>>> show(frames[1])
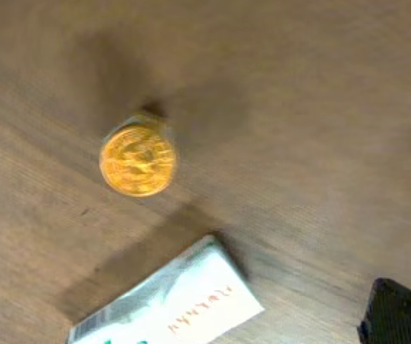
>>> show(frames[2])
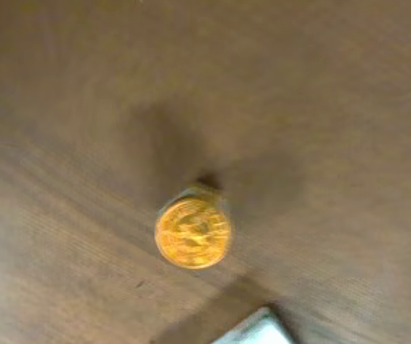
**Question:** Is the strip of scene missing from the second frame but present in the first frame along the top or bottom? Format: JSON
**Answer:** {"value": "bottom"}

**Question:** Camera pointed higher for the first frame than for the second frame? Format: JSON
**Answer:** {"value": "no"}

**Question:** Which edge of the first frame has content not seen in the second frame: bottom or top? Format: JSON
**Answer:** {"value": "bottom"}

